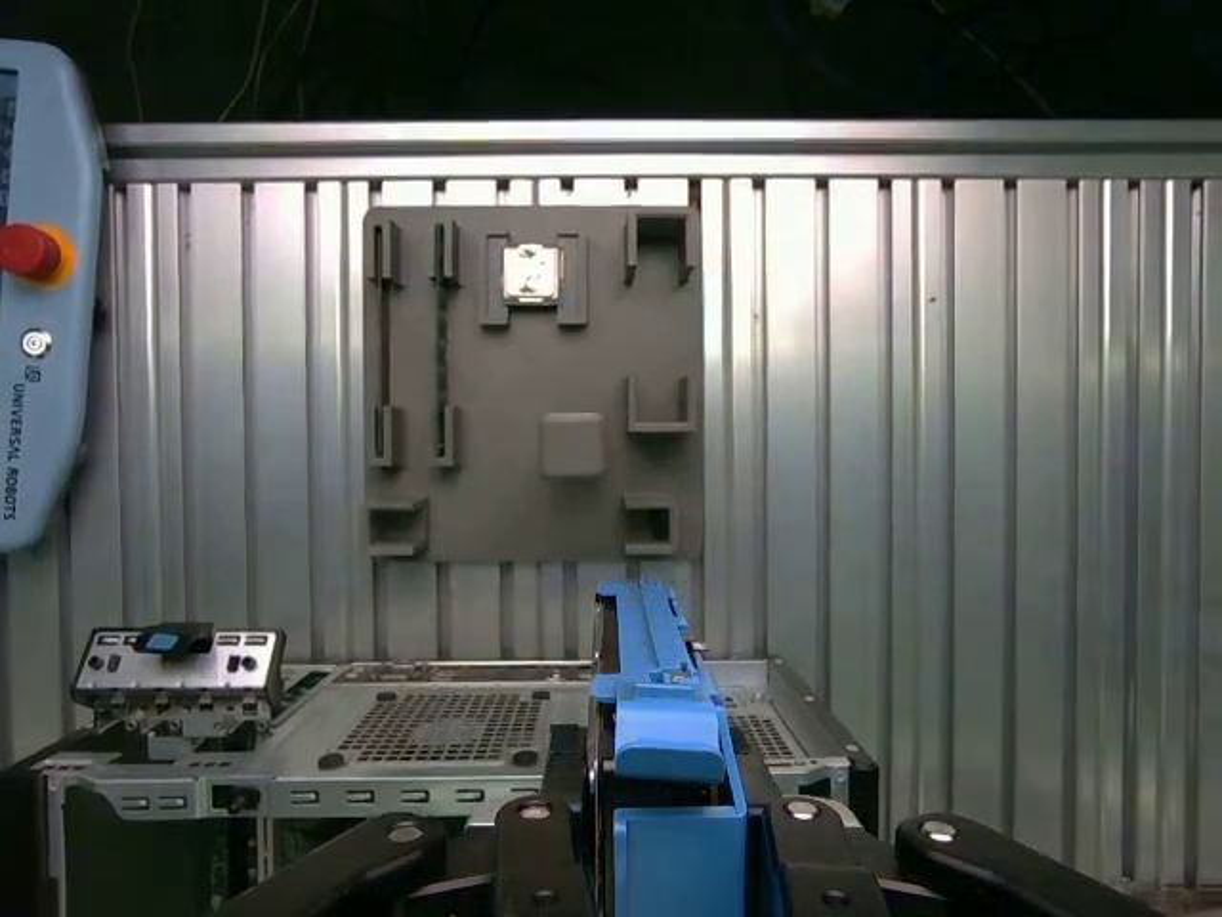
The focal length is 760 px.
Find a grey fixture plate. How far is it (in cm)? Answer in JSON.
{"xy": [537, 383], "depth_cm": 46.1}
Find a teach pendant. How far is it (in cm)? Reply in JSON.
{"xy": [39, 287], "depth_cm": 43.1}
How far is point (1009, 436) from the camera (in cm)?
47.6
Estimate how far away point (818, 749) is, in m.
0.340
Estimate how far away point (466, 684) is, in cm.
41.4
